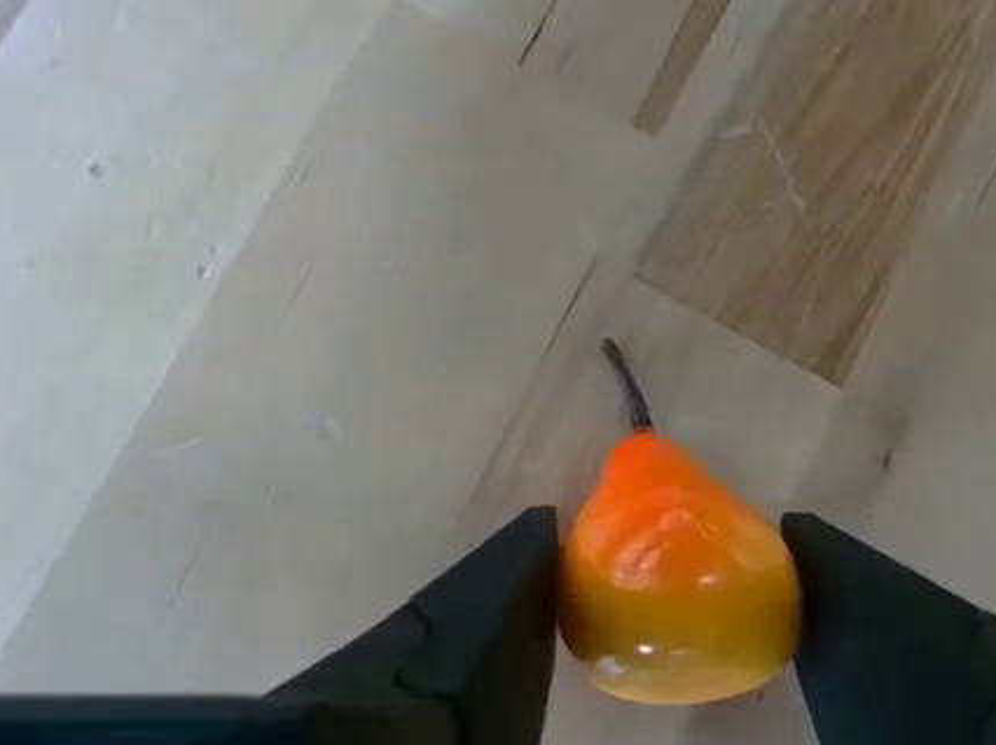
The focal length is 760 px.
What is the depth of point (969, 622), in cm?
7.1
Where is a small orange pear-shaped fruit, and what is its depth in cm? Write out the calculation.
Location: (679, 573)
Endpoints: (573, 521), (768, 521)
Apparent size = 768 - 573 = 195 px
Actual size ≈ 2.4 cm
Depth = focal length · actual size / apparent size = 760 · 2.4 / 195 = 9.4 cm
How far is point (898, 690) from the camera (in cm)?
7.2
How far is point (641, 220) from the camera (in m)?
0.11
